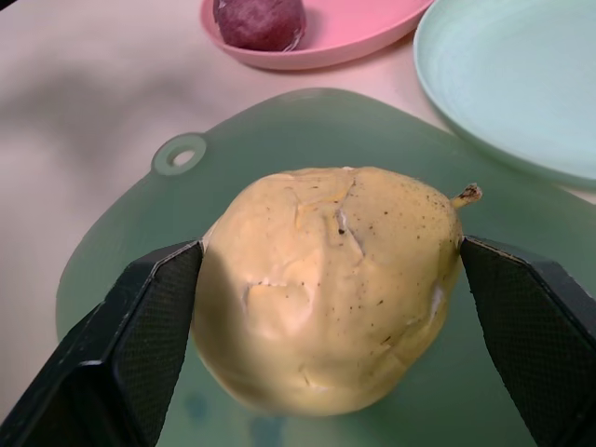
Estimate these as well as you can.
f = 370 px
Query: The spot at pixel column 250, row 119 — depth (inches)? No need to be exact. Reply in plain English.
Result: Around 9 in.
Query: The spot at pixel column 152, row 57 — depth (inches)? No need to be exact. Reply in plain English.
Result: Around 12 in.
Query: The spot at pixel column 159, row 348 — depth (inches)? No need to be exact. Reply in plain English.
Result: Around 3 in.
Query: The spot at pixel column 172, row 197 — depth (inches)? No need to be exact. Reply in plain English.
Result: Around 8 in.
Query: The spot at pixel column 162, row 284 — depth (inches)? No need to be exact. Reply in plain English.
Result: Around 3 in.
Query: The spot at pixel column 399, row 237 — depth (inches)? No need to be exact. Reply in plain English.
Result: Around 3 in.
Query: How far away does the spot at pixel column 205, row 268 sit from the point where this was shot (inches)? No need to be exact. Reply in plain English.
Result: I'd say 4 in.
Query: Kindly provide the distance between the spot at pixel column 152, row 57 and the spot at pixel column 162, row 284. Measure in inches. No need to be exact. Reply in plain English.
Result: My estimate is 11 in.
